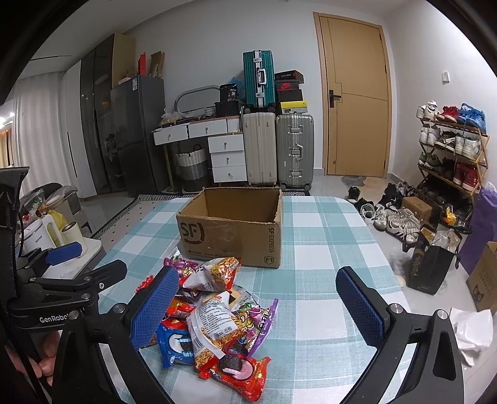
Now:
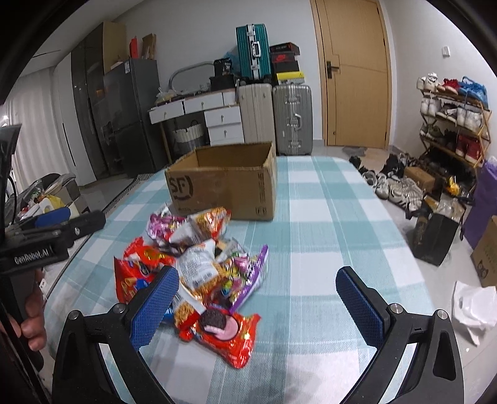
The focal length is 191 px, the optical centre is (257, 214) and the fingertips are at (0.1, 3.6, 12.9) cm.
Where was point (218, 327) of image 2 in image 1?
[235, 369]
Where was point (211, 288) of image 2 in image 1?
[230, 339]
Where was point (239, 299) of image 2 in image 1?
[254, 347]
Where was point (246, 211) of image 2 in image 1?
[255, 259]
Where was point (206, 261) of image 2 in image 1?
[225, 314]
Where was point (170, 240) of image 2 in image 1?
[183, 285]
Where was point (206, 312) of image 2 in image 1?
[225, 357]
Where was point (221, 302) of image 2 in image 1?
[237, 348]
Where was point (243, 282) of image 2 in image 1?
[257, 332]
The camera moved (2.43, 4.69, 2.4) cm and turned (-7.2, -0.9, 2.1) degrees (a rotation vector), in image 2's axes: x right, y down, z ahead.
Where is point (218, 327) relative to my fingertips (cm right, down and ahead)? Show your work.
Match in image 1: (235, 369)
Lens distortion: noticeable, but triangulation still works here
Corrected for the turn = (235, 369) rotated by (7.2, 0.9, -2.1) degrees = (245, 333)
Shift in x = 245 - 218 = 27 px
Pixels from centre = 245 - 257 = -12 px
Depth = (focal length * move right - pixels from centre * move ahead) / shift = (191 * 2.43 - (-12) * 2.4) / 27 = (464.13 - (-28.8)) / 27 = 492.93 / 27 = 18.3 cm
Right of the camera ≈ -4.3 cm
Down from the camera ≈ 12.6 cm
Offset = (right, down, depth) - fingertips = (-4.3, 12.6, 18.3) - (0.1, 3.6, 12.9) = (-4.4, 9.0, 5.4) cm
Would the fingertips close on that exact spot? no
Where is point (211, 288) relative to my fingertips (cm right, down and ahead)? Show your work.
Match in image 1: (230, 339)
Lens distortion: noticeable, but triangulation still works here
Corrected for the turn = (230, 339) rotated by (7.2, 0.9, -2.1) degrees = (239, 308)
Shift in x = 239 - 211 = 28 px
Pixels from centre = 239 - 257 = -18 px
Depth = (focal length * move right - pixels from centre * move ahead) / shift = (191 * 2.43 - (-18) * 2.4) / 28 = (464.13 - (-43.2)) / 28 = 507.33 / 28 = 18.1 cm
Right of the camera ≈ -4.7 cm
Down from the camera ≈ 7.6 cm
Offset = (right, down, depth) - fingertips = (-4.7, 7.6, 18.1) - (0.1, 3.6, 12.9) = (-4.8, 4.0, 5.2) cm
Would the fingertips close on that exact spot? no
